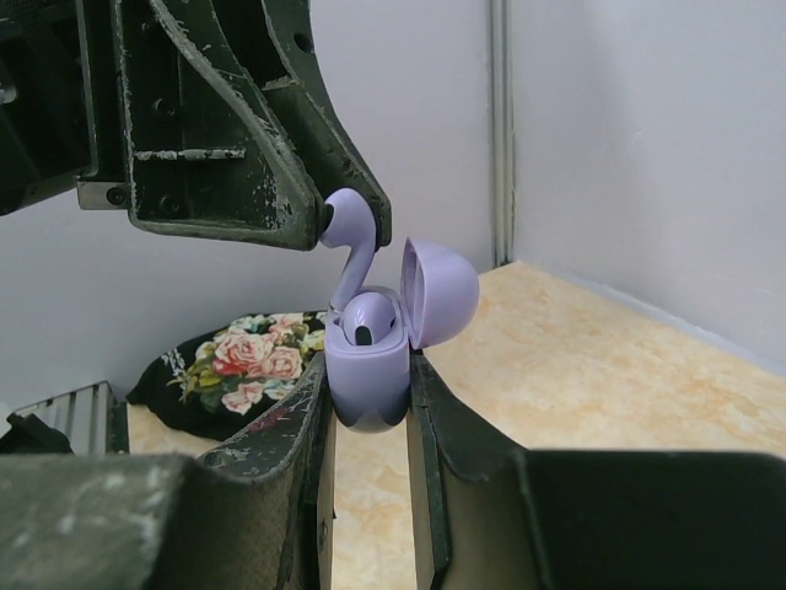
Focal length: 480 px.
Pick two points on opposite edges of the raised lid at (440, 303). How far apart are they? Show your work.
True size ≈ 2.5 cm
Edge pixels: (440, 245), (440, 343)
Size in the image = 343 - 245 = 98 px
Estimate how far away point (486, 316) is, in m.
0.758
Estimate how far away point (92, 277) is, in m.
0.650
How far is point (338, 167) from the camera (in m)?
0.132
